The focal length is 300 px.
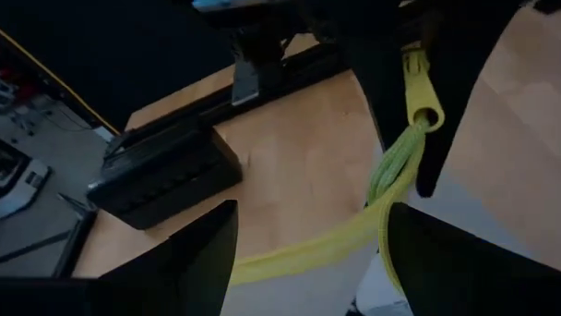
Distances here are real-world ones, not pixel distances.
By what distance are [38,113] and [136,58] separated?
374.4 centimetres

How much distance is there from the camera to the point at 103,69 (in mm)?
1177

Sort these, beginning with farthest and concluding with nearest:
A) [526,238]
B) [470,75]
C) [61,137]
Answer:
[61,137]
[526,238]
[470,75]

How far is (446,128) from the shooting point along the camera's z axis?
0.391 feet

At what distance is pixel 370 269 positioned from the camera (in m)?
0.271

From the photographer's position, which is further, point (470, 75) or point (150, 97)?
point (150, 97)

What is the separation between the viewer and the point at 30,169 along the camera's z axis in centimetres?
286.0

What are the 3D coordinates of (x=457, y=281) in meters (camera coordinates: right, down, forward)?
(0.040, 0.028, 0.067)

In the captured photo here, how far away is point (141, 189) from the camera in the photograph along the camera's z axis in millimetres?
370

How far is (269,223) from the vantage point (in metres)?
0.343

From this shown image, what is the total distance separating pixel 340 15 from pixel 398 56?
0.027 m

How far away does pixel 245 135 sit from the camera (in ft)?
1.518

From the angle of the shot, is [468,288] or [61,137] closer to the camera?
[468,288]

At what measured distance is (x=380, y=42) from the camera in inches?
4.53

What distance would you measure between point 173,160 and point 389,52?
294 mm

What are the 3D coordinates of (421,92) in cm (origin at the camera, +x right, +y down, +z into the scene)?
(5.4, -2.5, 11.4)

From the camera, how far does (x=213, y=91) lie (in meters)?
0.556

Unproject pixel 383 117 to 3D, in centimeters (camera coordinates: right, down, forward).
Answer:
(4.3, -1.7, 12.5)

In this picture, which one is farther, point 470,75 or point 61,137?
point 61,137

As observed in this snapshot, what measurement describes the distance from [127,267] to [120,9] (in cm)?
120.1

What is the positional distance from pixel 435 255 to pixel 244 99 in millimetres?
441

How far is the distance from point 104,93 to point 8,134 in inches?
133.26

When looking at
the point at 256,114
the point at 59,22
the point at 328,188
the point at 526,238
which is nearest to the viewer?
the point at 526,238
